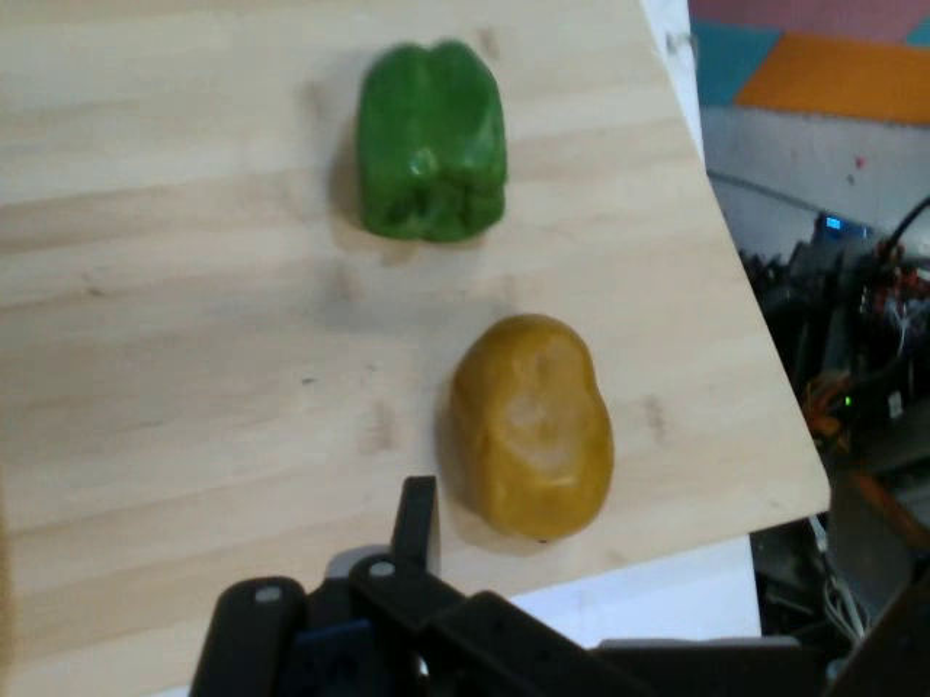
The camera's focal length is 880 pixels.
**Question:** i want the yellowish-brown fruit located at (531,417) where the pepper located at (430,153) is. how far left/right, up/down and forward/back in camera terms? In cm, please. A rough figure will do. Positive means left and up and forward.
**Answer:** 4, 11, 2

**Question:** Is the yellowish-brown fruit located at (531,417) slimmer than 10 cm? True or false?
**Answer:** True

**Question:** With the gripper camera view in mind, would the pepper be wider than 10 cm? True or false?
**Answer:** False

